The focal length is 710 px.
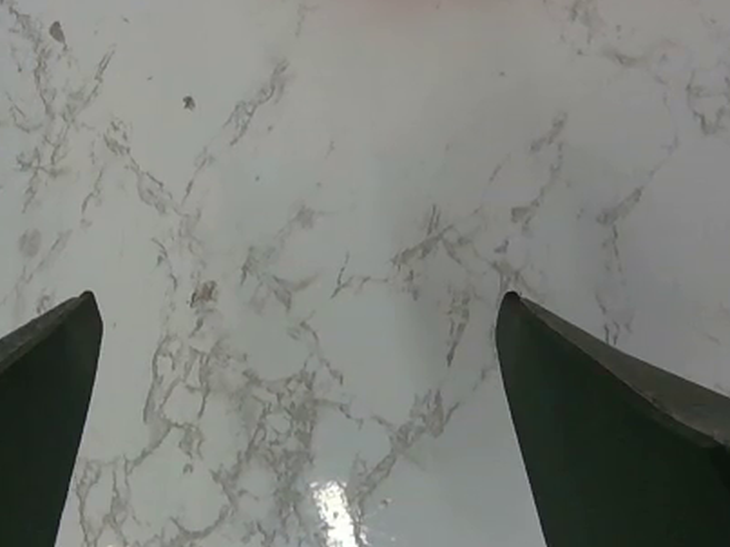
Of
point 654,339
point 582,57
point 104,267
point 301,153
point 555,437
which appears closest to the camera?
point 555,437

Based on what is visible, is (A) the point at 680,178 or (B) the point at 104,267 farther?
(B) the point at 104,267

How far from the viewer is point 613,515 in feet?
0.33

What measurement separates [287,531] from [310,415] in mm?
39

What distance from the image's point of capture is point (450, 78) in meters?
0.25

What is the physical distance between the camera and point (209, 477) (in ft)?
0.84

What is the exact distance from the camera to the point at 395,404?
0.24 metres

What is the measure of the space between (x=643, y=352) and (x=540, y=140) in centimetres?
7.5

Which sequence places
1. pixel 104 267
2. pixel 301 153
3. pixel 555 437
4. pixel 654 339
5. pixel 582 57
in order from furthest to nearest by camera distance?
pixel 104 267 > pixel 301 153 > pixel 582 57 > pixel 654 339 > pixel 555 437

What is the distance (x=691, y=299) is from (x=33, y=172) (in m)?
0.27

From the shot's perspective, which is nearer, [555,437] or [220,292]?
[555,437]

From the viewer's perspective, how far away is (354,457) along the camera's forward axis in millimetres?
241

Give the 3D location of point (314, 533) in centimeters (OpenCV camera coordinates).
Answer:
(-1.7, 8.6, 24.0)

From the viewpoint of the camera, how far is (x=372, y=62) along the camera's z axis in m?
0.27

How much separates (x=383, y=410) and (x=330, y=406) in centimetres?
1.9

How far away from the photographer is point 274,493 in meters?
0.25

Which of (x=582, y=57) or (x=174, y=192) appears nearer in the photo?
(x=582, y=57)

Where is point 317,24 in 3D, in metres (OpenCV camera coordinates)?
(-0.019, -0.100, 0.277)

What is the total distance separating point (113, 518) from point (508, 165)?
194 mm

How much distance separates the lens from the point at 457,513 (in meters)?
0.23

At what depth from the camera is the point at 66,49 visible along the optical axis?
0.32 meters

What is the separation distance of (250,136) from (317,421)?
11.3 centimetres

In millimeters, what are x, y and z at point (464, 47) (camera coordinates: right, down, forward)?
(36, -82, 255)
